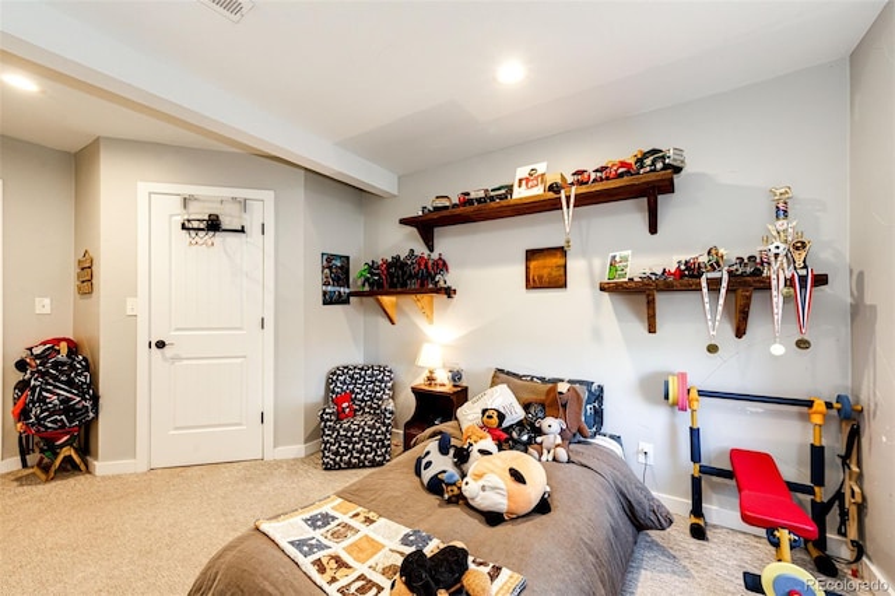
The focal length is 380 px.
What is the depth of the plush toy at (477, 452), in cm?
181.8
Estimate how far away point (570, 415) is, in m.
2.232
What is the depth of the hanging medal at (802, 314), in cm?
184.5
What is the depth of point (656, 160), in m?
2.148
